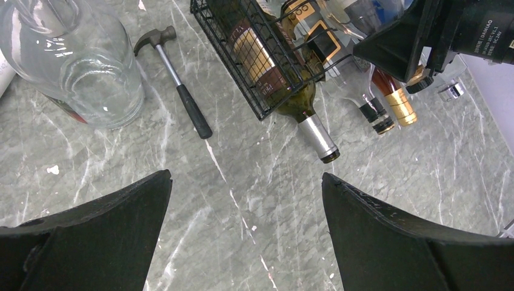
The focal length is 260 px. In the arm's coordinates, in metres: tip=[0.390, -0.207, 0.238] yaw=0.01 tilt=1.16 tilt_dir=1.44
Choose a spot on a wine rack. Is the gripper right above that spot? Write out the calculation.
Wine rack: pixel (280, 53)
Where the gripper would land: (201, 198)
Gap right in the picture: about 0.079 m
Gap up in the picture: about 0.181 m
Picture right, in the arm's axes = (cos(yaw), sin(yaw)) = (cos(0.01), sin(0.01)) = (1.000, 0.010)
Picture up, in the arm's axes = (-sin(yaw), cos(yaw)) = (-0.010, 1.000)
Move = gap right * picture right + gap up * picture up = 0.079 * (1.000, 0.010) + 0.181 * (-0.010, 1.000) = (0.077, 0.182) m
Target = tip + move = (0.390, -0.207) + (0.077, 0.182) = (0.467, -0.025) m
Length of the move = sqrt(0.077^2 + 0.182^2) = 0.198 m
Lined up (within 0.02 m)? 0.198 >= 0.02, so no
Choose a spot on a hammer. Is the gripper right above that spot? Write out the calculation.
Hammer: pixel (154, 37)
Where the gripper would land: (201, 198)
Gap right in the picture: about -0.082 m
Gap up in the picture: about 0.213 m
Picture right, in the arm's axes = (cos(yaw), sin(yaw)) = (cos(0.01), sin(0.01)) = (1.000, 0.010)
Picture up, in the arm's axes = (-sin(yaw), cos(yaw)) = (-0.010, 1.000)
Move = gap right * picture right + gap up * picture up = -0.082 * (1.000, 0.010) + 0.213 * (-0.010, 1.000) = (-0.084, 0.212) m
Target = tip + move = (0.390, -0.207) + (-0.084, 0.212) = (0.306, 0.005) m
Length of the move = sqrt((-0.084)^2 + 0.212^2) = 0.228 m
Lined up (within 0.02 m)? 0.228 >= 0.02, so no
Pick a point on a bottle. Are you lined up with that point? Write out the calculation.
Bottle: pixel (66, 46)
Where the gripper would land: (201, 198)
Gap right in the picture: about -0.127 m
Gap up in the picture: about 0.102 m
Picture right, in the arm's axes = (cos(yaw), sin(yaw)) = (cos(0.01), sin(0.01)) = (1.000, 0.010)
Picture up, in the arm's axes = (-sin(yaw), cos(yaw)) = (-0.010, 1.000)
Move = gap right * picture right + gap up * picture up = -0.127 * (1.000, 0.010) + 0.102 * (-0.010, 1.000) = (-0.128, 0.101) m
Target = tip + move = (0.390, -0.207) + (-0.128, 0.101) = (0.262, -0.106) m
Length of the move = sqrt((-0.128)^2 + 0.101^2) = 0.163 m
Lined up (within 0.02 m)? 0.163 >= 0.02, so no
